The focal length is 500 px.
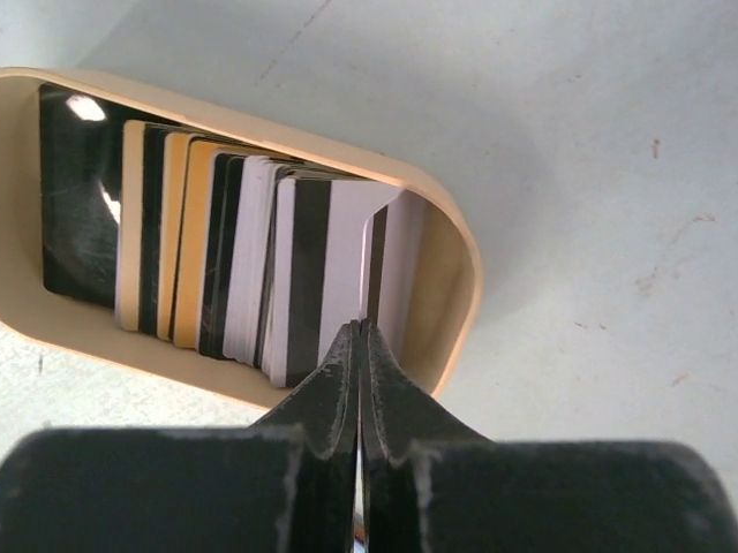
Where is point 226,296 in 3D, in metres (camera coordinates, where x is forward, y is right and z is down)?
(0.195, -0.056, 0.008)

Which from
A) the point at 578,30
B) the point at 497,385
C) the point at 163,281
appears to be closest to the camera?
the point at 578,30

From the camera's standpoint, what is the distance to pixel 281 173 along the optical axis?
0.563 ft

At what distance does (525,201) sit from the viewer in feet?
0.642

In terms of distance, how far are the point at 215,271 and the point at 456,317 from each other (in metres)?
0.093

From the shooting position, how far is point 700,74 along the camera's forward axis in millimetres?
173

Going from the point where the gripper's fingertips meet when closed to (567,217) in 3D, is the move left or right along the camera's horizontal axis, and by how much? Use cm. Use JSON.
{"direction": "right", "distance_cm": 8.1}

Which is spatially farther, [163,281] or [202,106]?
[163,281]

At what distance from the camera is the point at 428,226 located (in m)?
0.196

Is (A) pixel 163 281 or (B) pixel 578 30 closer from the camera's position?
(B) pixel 578 30

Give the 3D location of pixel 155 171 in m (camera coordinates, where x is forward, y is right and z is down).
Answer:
(0.178, -0.077, -0.038)

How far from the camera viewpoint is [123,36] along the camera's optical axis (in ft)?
0.608

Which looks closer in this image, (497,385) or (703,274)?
(703,274)

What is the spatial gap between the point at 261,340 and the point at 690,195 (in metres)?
0.176

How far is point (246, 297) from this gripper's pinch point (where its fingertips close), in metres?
0.064

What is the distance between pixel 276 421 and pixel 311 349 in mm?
118

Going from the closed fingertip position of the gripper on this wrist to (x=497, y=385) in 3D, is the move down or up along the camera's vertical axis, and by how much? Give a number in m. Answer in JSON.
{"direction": "down", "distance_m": 0.033}

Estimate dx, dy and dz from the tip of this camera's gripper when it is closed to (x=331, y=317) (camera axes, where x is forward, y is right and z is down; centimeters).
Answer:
(4.1, -1.2, -0.1)

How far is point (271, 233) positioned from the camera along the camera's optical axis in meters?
0.179

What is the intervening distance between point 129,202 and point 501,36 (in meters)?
0.147

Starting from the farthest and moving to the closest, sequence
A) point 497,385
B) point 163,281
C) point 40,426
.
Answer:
point 40,426, point 497,385, point 163,281

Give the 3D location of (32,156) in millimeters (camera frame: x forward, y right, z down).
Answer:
(193, -133, -47)

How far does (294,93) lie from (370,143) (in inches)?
1.35

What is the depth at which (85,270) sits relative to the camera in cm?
20.4

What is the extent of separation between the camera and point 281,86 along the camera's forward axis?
18.7 cm

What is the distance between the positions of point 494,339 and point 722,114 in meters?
0.120

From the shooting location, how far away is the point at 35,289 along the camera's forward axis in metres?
0.204
